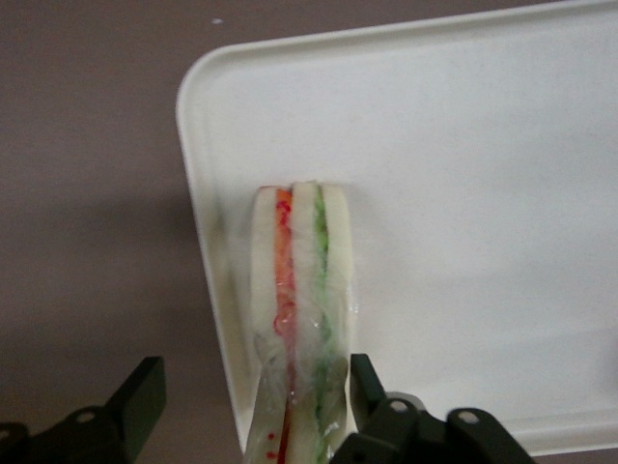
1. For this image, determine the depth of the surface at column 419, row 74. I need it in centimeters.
20.8 centimeters.
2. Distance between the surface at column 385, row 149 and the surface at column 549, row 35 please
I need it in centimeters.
10.7 centimeters.
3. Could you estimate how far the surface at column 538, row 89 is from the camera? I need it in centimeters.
21.0 centimeters.
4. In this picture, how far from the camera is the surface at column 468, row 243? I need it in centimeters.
22.7 centimeters.
